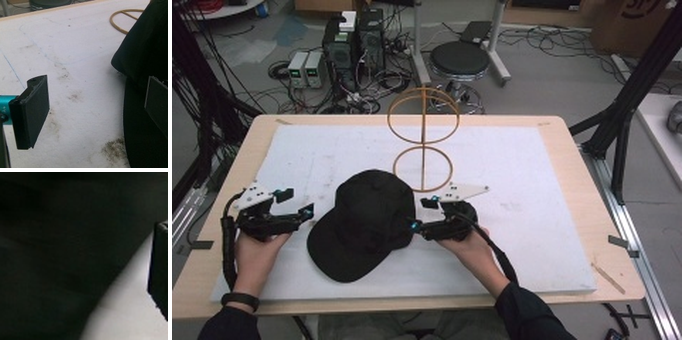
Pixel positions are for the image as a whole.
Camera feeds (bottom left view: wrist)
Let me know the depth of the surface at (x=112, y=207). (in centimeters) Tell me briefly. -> The z-distance from the camera to the surface at (x=112, y=207) is 13.2 cm.
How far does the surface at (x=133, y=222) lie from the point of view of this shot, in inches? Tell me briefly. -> Along the camera's viewing axis, the surface at (x=133, y=222) is 5.3 in out.
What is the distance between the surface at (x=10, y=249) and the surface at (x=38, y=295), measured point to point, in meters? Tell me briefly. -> Between the surface at (x=10, y=249) and the surface at (x=38, y=295), the distance is 0.021 m.
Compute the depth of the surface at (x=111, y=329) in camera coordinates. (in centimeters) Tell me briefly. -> The estimated depth of the surface at (x=111, y=329) from the camera is 16.9 cm.
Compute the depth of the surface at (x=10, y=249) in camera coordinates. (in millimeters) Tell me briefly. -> The distance from the camera to the surface at (x=10, y=249) is 127 mm.
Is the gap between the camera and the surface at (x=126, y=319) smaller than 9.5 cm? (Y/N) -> N
